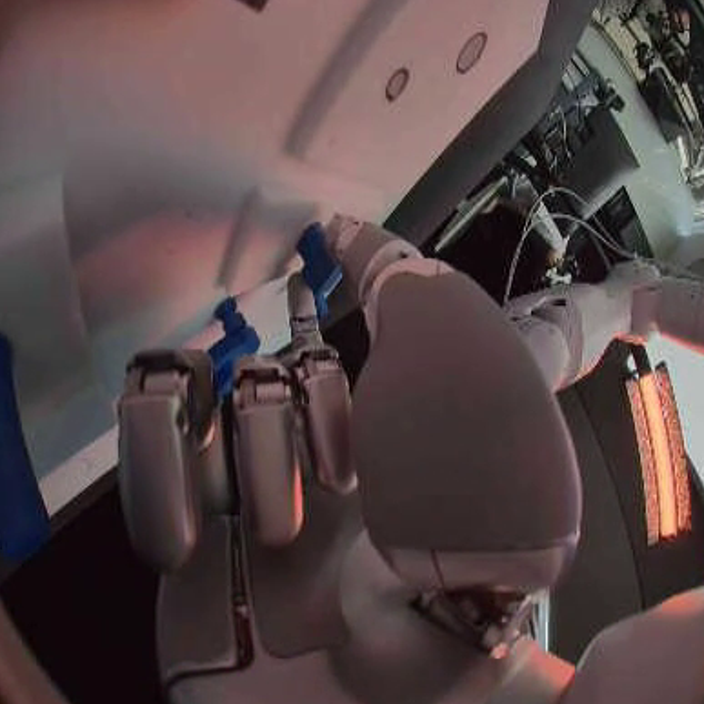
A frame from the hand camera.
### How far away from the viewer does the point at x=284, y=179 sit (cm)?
8.7 cm

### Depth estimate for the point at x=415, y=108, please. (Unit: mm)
95 mm

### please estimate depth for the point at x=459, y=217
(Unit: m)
1.315 m

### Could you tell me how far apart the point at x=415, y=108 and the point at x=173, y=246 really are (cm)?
11.9 cm

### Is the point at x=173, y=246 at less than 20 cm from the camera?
yes

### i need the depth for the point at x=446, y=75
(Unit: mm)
83 mm

